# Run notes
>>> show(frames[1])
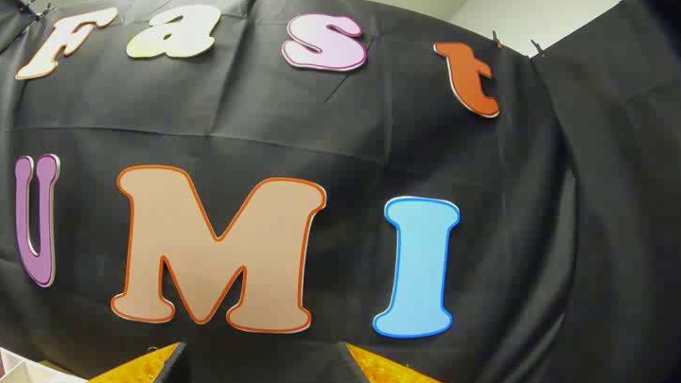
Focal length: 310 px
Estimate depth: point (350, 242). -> That's 50.7cm.
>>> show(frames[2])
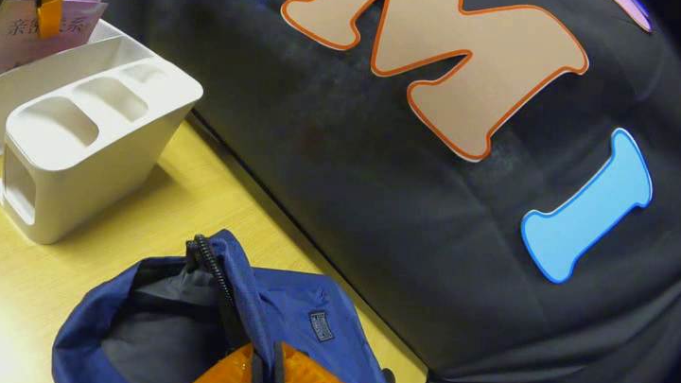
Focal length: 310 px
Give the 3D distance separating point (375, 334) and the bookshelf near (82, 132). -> Somewhere around 63.3cm.
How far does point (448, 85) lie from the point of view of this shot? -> It's 36.7cm away.
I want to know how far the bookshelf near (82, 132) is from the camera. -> I'd say 22.3cm.
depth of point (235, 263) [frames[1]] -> I'd say 45.2cm.
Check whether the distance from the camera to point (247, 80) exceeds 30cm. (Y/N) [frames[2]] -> Y.
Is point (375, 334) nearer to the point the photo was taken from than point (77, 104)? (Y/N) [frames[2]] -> N.
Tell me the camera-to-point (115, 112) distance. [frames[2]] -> Point (115, 112) sits about 27.1cm away.
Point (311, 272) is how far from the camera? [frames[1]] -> About 48.2cm from the camera.
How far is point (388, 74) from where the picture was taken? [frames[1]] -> Close to 59.6cm.
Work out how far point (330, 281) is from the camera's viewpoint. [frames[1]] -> Approximately 48.9cm.
